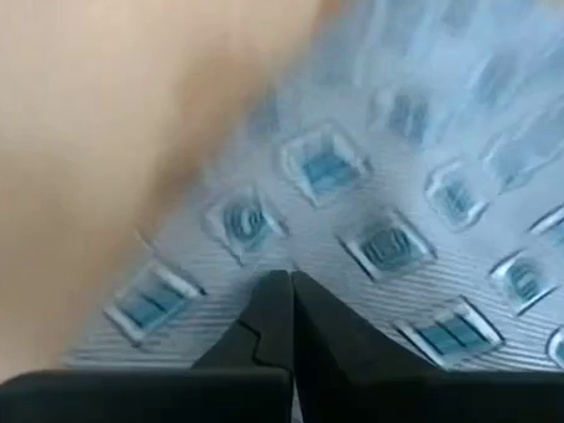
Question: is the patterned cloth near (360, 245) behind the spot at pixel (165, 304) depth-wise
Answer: Yes

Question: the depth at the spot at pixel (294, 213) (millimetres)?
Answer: 132 millimetres

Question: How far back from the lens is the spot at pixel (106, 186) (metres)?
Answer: 0.125 metres

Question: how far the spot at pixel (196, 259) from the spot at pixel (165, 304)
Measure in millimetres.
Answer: 16 millimetres

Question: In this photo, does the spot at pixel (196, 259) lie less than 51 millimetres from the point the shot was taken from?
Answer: No

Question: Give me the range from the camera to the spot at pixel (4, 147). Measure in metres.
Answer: 0.109 metres

